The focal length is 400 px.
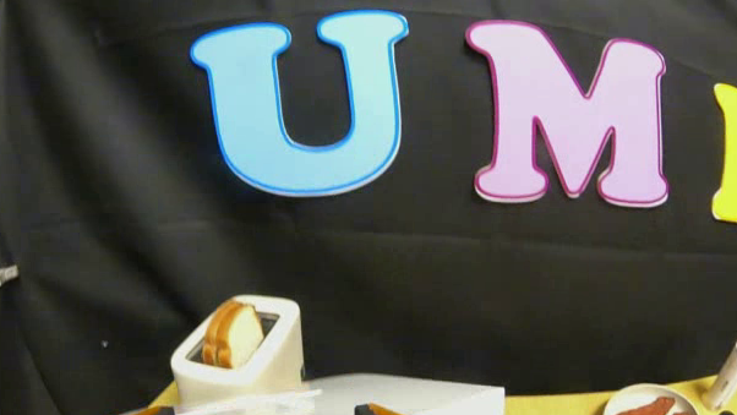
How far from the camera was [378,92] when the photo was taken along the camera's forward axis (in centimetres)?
54.5

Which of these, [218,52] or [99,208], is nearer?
[218,52]

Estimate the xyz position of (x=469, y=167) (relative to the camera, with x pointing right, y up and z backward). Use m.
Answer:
(0.149, 0.068, -0.559)

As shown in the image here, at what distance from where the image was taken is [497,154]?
0.552m

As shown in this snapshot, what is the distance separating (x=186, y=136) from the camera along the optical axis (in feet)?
1.863

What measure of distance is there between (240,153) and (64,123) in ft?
1.216

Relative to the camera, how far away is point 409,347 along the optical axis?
62.4 centimetres

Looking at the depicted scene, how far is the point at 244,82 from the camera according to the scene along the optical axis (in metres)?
0.549

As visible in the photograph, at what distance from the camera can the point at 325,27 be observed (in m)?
0.526

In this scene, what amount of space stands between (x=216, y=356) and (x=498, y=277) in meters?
0.431

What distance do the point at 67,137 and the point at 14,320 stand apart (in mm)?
467

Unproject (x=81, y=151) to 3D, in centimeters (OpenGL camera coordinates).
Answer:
(-50.9, 13.6, -56.9)

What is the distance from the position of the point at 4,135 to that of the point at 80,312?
0.468 metres

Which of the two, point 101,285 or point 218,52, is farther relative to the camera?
point 101,285

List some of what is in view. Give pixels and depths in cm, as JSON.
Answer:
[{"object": "toaster", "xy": [244, 382], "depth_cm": 36.4}]

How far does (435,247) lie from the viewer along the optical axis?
23.08 inches

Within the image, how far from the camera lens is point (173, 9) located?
1.703 ft
